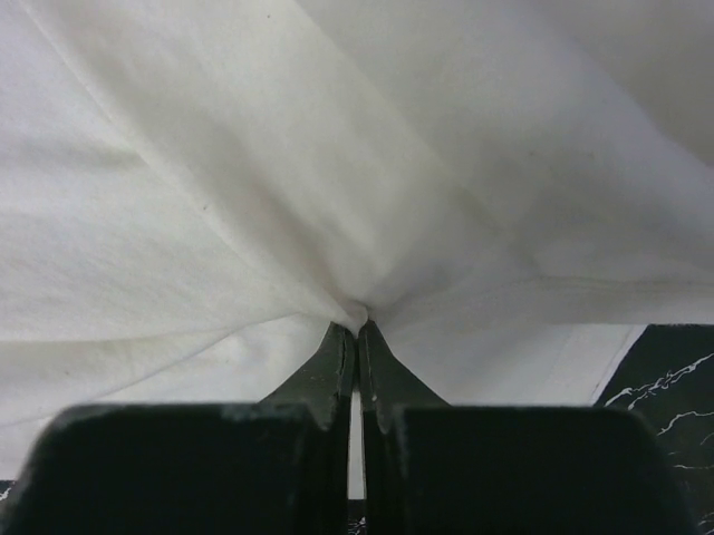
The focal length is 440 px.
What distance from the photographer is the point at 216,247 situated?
13.2 centimetres

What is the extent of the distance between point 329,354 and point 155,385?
90 millimetres

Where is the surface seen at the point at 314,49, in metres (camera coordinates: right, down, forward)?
(-0.012, -0.056, 0.108)

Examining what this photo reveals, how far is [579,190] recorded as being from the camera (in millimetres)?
130

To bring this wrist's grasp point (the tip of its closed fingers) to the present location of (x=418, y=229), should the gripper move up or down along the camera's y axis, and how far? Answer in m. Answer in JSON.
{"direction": "up", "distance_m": 0.032}

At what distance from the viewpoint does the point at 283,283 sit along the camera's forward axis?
13.8cm

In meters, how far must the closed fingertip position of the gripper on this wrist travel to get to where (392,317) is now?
0.013

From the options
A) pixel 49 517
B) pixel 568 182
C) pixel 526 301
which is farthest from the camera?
pixel 526 301

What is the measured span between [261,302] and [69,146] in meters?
0.068

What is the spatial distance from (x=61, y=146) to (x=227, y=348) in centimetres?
7.9

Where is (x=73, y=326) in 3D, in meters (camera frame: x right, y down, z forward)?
(-0.093, 0.017, 0.139)

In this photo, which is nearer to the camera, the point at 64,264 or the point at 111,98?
the point at 111,98

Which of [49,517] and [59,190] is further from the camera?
[59,190]

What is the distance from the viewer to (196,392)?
16.4 centimetres

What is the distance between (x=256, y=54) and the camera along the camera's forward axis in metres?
0.107

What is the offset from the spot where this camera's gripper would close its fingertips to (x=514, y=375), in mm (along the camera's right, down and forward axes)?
(62, 21, 22)

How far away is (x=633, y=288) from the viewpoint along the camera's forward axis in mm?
151

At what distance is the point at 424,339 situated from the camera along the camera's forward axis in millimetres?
160

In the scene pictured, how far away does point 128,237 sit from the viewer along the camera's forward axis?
128 mm

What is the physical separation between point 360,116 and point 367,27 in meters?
0.021

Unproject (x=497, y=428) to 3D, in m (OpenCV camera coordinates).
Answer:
(0.010, 0.012, 0.032)

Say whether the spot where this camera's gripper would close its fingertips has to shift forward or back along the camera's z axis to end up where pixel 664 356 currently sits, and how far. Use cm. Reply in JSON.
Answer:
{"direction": "forward", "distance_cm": 1.9}

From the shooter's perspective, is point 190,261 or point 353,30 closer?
point 353,30

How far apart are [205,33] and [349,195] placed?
54 millimetres

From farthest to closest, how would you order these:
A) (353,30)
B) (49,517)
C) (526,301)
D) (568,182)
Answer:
(526,301) → (568,182) → (353,30) → (49,517)

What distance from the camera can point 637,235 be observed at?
0.138 m

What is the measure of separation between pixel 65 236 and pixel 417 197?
10.4cm
